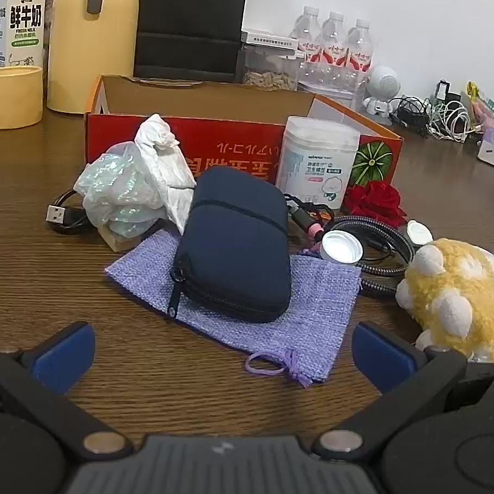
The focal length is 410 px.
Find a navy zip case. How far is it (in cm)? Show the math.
Position in the image: (235, 244)
Edge pixels: (184, 233), (290, 255)
Size in the image = sqrt((290 - 184)**2 + (255 - 233)**2) = 108 px
Physical size ~ 6.8 cm
Distance from the camera = focal length * physical size / size in the image = 410 * 6.8 / 108 = 25.8 cm
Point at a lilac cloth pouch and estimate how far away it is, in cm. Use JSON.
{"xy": [322, 305], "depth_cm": 23.7}
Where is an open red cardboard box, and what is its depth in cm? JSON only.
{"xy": [227, 144], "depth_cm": 36.1}
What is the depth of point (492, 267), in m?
0.224
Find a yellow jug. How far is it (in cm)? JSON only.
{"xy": [92, 19], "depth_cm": 50.4}
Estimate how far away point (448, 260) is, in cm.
21.7
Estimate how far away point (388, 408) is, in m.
0.069
